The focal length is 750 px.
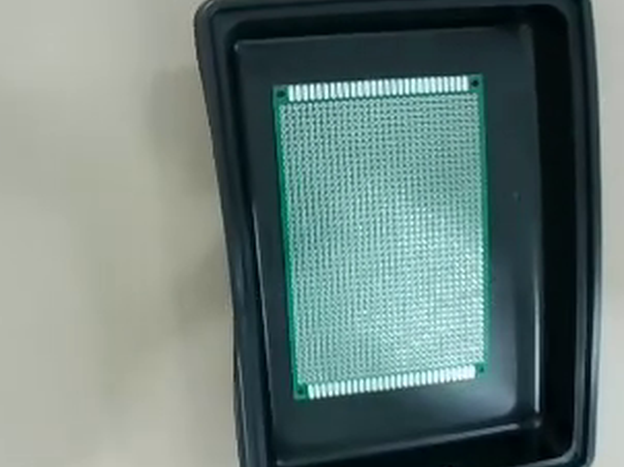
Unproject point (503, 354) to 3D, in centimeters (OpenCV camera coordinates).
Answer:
(7.9, 4.9, 29.7)

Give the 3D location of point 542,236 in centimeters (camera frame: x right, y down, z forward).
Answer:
(9.2, 0.1, 28.7)

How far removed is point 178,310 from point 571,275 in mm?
149

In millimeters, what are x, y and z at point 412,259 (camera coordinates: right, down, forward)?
(39, 10, 285)

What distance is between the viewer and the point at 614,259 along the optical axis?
0.988 feet

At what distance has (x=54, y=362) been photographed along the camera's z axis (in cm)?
27.1

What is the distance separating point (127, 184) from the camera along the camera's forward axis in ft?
0.868

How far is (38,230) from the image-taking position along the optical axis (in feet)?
0.859

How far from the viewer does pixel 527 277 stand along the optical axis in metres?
0.292

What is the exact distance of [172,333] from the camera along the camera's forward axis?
27.7 centimetres

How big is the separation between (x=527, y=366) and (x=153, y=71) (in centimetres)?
19.0

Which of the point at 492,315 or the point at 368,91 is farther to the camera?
the point at 492,315

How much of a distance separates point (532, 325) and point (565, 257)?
36mm

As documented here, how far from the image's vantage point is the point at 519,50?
10.86 inches

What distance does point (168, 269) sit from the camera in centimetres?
27.2

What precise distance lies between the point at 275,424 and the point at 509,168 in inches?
5.34

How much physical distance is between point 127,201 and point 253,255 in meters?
0.052

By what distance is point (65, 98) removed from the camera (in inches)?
10.06

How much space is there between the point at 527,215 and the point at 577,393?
0.238ft

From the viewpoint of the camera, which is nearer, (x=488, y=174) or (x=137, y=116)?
(x=137, y=116)

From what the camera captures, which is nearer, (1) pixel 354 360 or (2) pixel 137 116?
(2) pixel 137 116
